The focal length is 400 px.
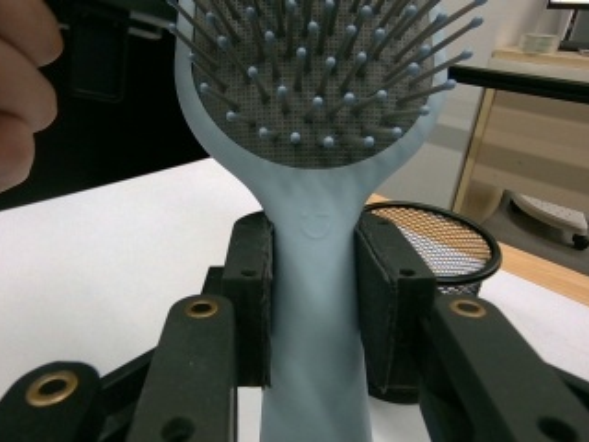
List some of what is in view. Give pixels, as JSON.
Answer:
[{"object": "mesh cup", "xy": [440, 244]}]

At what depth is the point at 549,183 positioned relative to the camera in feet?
4.183

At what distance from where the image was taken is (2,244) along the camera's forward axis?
366 mm

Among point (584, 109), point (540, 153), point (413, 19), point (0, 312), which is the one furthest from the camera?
point (540, 153)

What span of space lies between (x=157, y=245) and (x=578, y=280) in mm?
427

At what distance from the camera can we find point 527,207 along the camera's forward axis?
5.846 feet

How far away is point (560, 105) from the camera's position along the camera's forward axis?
3.848ft

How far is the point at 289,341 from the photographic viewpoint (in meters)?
0.091

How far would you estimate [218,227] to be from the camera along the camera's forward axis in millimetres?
426

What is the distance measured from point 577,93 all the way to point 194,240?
0.909 meters

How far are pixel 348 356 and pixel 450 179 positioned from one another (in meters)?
1.460

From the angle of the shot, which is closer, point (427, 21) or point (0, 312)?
point (427, 21)

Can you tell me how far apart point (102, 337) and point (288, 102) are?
254 millimetres

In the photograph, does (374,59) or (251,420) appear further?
(251,420)

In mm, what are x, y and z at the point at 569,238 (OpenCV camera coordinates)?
(1163, 74, 1734)

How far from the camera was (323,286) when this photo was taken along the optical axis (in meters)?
0.091

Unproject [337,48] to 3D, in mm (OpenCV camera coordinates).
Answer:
(9, -38, 89)

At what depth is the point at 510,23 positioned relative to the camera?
125.8 centimetres
